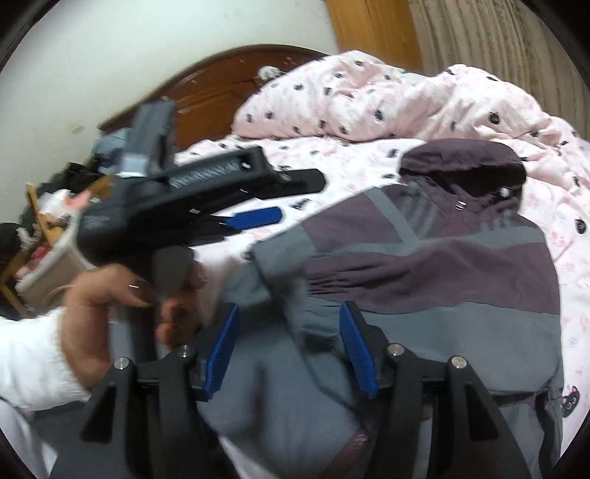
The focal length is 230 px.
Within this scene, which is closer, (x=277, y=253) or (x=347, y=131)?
(x=277, y=253)

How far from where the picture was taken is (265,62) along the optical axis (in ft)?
3.807

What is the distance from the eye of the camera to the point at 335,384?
11.6cm

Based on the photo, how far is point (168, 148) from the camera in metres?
0.129

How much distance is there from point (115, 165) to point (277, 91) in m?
0.779

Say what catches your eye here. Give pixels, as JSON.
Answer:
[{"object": "white sleeve", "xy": [30, 361]}]

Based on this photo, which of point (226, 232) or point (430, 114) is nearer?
point (226, 232)

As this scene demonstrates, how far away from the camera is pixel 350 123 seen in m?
0.536

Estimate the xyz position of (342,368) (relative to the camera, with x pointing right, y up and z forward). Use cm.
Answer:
(3.2, -7.4, 12.1)

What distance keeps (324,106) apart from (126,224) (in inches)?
25.89

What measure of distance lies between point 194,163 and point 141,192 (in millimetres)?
31

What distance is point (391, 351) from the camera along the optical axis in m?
0.072

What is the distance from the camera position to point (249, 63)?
1.118 meters

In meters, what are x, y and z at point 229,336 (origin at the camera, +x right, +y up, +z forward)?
(-0.027, -0.041, 0.095)

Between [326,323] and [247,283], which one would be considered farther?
[247,283]

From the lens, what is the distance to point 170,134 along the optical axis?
0.128m

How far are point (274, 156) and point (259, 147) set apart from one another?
53.4cm

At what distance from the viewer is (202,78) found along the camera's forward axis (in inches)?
40.76
